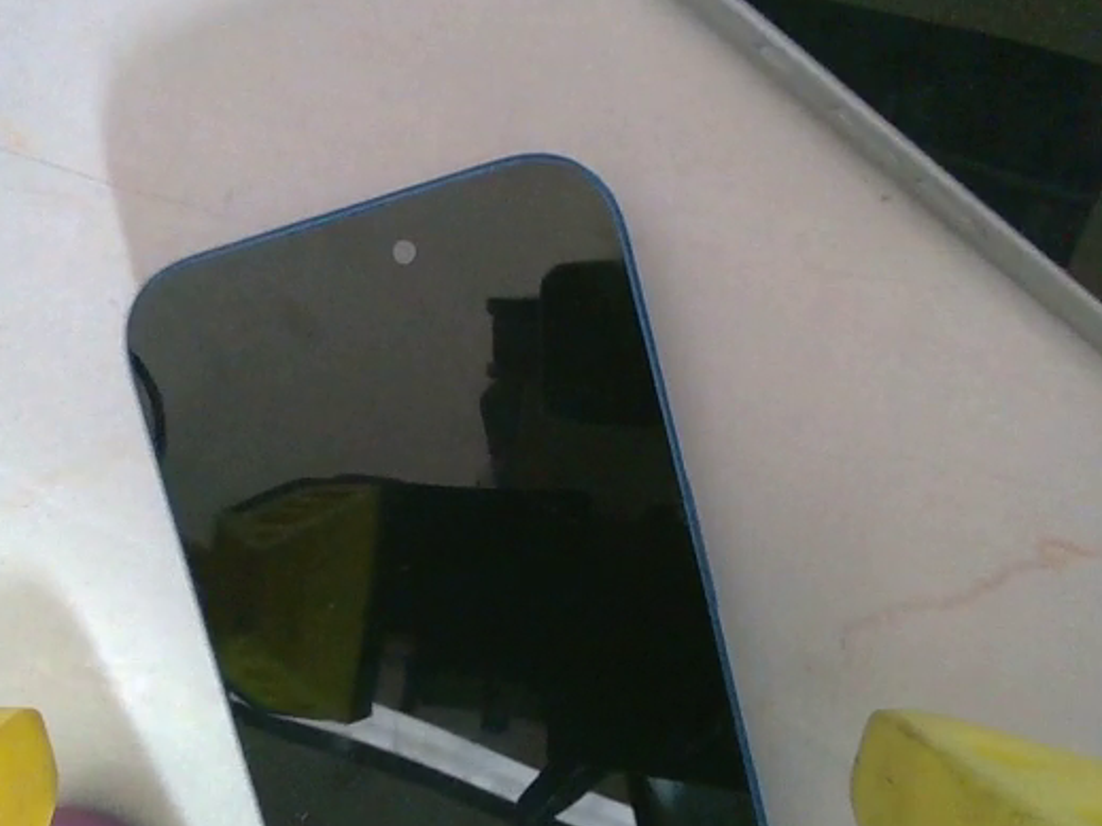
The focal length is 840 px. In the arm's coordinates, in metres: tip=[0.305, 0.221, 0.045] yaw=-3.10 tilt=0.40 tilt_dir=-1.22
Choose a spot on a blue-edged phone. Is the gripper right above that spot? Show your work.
Blue-edged phone: pixel (446, 580)
Where the gripper would land: (475, 674)
Error right in the picture ≈ -0.004 m
Error up in the picture ≈ 0.014 m
Picture right, in the arm's axes = (cos(yaw), sin(yaw)) = (cos(-3.10), sin(-3.10)) = (-0.999, -0.042)
Picture up, in the arm's axes = (-sin(yaw), cos(yaw)) = (0.042, -0.999)
Move = error right × picture right + error up × picture up = -0.004 × (-0.999, -0.042) + 0.014 × (0.042, -0.999) = (0.005, -0.014) m
Target = tip + move = (0.305, 0.221) + (0.005, -0.014) = (0.310, 0.207) m
Distance to move = √(0.005² + (-0.014)²) = 0.015 m
Lined up (within 0.02 m)? 0.015 < 0.02, so yes
